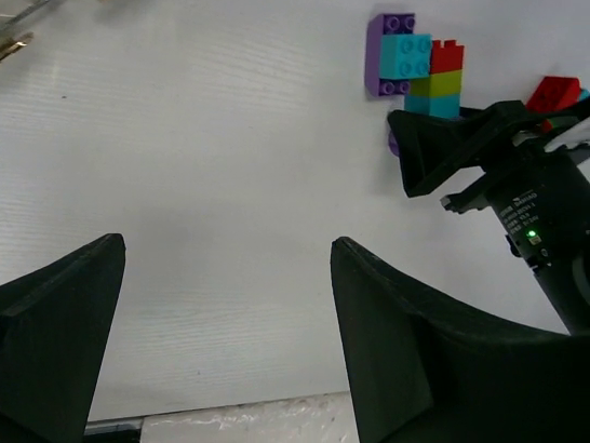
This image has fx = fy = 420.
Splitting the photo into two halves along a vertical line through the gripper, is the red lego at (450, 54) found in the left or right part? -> right
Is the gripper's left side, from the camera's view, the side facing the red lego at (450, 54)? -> no
